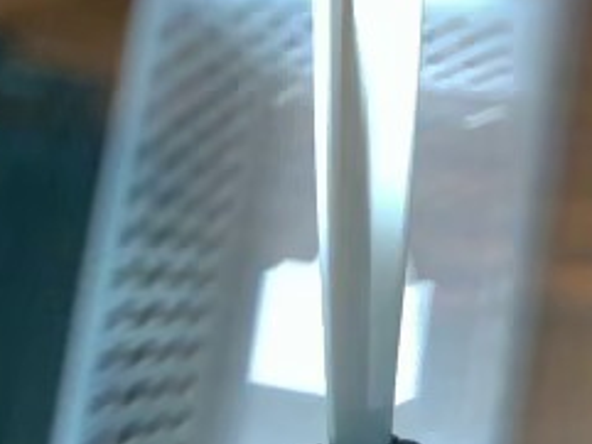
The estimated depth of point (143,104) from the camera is 0.24 m.
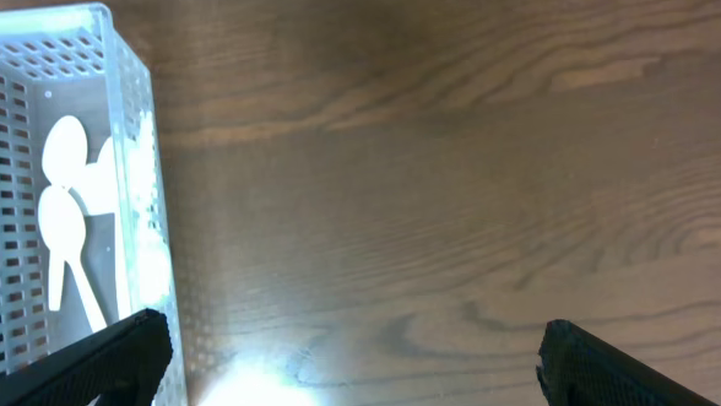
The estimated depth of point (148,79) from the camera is 0.35 m.
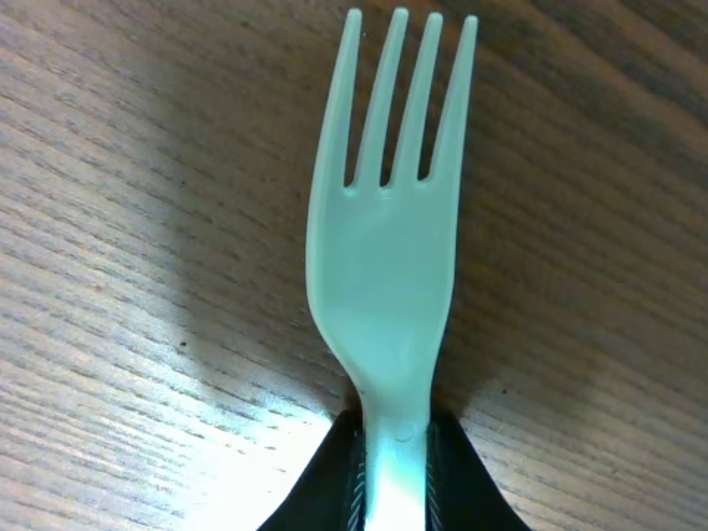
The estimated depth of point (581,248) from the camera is 0.08 m.
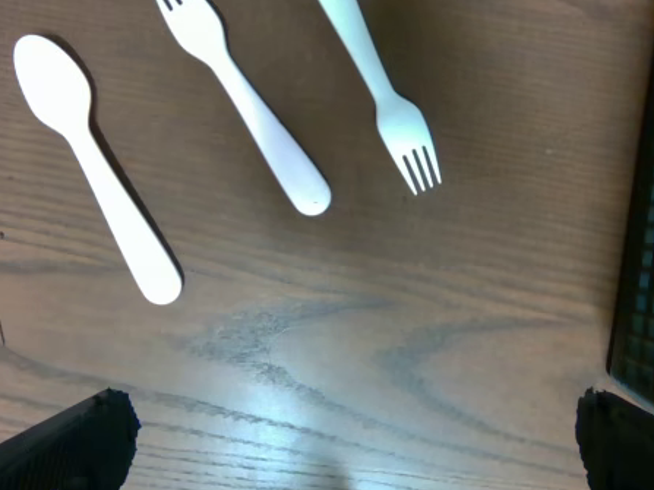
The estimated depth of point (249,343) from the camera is 0.27 m.
